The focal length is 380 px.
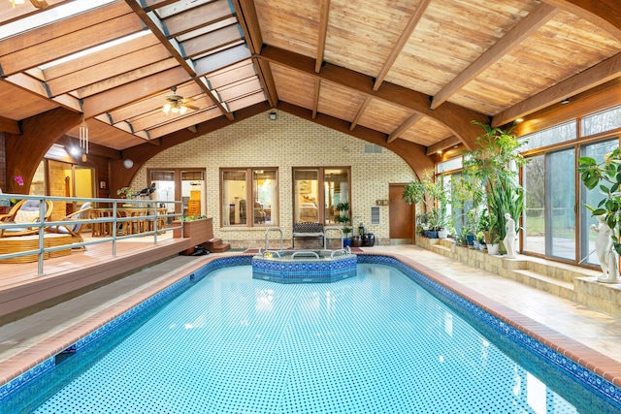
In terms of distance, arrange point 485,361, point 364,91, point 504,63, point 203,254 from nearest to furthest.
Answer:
point 485,361 → point 504,63 → point 364,91 → point 203,254

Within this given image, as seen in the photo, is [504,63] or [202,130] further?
[202,130]

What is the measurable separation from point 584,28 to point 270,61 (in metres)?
5.34

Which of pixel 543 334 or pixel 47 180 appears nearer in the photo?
pixel 543 334

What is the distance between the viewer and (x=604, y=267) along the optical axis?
440 centimetres

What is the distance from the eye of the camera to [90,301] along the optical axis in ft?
16.0

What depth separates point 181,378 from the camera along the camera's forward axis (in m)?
3.19

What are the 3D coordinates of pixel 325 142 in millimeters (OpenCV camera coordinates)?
(462, -1995, 11688)

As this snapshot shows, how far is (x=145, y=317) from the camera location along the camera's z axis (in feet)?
16.0

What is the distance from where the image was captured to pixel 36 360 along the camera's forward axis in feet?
9.58

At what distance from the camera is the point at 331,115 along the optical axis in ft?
37.5

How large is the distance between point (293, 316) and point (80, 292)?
117 inches

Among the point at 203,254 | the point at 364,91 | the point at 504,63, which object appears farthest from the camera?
the point at 203,254

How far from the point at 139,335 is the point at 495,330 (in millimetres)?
3915

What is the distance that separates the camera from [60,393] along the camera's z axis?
2939mm

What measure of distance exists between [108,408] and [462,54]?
5941 millimetres

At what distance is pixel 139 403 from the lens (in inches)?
109

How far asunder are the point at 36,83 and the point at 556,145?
8.50 meters

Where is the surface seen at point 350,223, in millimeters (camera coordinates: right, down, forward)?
(1240, 508, 11727)

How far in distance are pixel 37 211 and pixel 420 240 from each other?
9.24 meters

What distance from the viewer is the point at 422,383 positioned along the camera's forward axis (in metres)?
3.07

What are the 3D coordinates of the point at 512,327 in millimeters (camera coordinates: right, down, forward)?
(2023, 1203, 3809)

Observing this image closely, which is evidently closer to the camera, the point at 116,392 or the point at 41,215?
the point at 116,392
